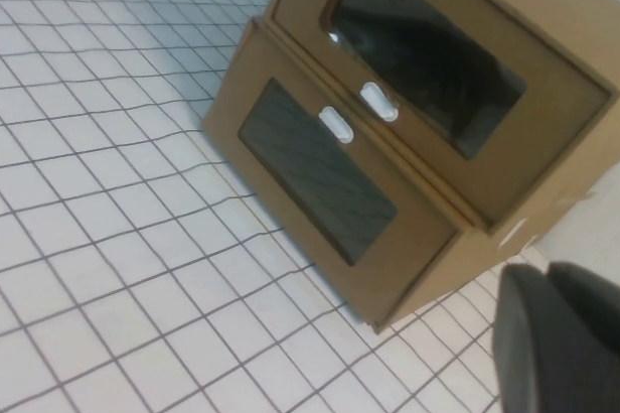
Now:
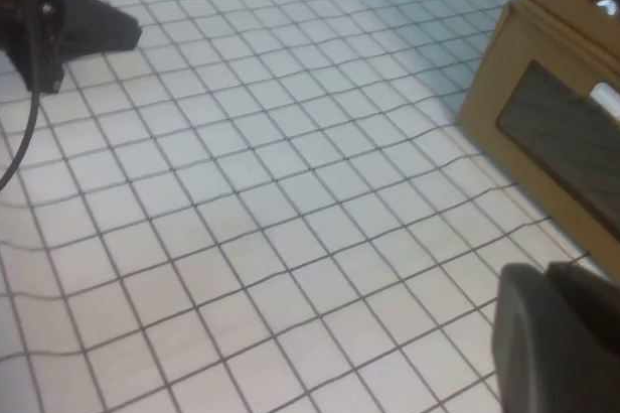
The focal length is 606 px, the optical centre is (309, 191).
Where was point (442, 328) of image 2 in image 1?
[165, 338]
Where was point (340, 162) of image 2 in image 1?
[69, 157]
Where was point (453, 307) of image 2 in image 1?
[178, 316]
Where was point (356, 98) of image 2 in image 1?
[95, 90]
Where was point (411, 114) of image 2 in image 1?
[155, 115]
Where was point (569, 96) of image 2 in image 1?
[302, 114]
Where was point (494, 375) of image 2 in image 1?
[213, 382]
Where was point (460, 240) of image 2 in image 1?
[195, 246]
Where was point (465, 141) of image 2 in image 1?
[208, 148]
